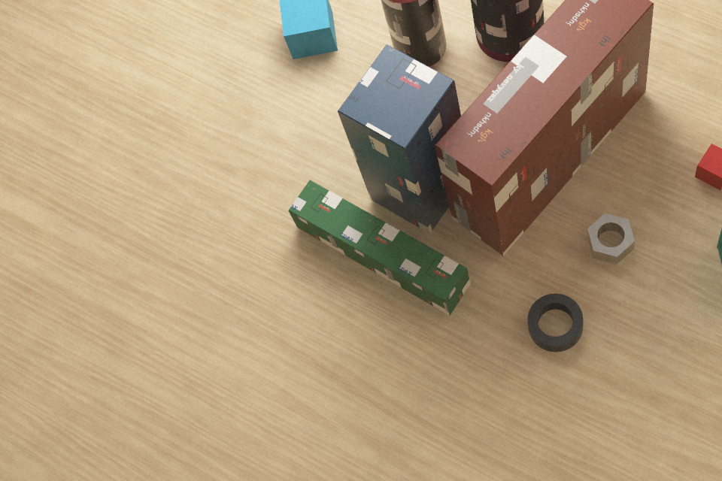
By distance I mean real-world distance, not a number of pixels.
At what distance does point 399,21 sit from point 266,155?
0.195 meters

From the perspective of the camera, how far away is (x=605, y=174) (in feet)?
4.126

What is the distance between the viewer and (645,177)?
125.0cm

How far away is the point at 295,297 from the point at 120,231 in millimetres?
197

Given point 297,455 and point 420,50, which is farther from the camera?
point 420,50

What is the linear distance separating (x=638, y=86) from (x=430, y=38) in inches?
8.04

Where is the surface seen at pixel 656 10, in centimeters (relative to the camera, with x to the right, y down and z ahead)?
(29.4, -22.9, 131.3)

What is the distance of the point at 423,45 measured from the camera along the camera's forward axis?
1.285 metres

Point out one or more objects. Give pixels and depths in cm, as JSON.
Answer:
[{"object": "box", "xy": [380, 247], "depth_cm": 121.8}, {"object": "nut", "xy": [611, 225], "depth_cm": 122.5}]

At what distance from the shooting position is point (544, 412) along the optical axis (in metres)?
1.184

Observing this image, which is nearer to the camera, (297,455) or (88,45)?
(297,455)

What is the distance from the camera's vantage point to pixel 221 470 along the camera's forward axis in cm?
121.1

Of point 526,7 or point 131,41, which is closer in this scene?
point 526,7

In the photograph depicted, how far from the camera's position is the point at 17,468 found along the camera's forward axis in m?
1.242

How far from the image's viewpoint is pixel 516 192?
1154 mm

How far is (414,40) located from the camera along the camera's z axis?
1.274 metres

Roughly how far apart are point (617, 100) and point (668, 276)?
0.169 m

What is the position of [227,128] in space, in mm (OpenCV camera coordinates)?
(-136, -114, 1340)
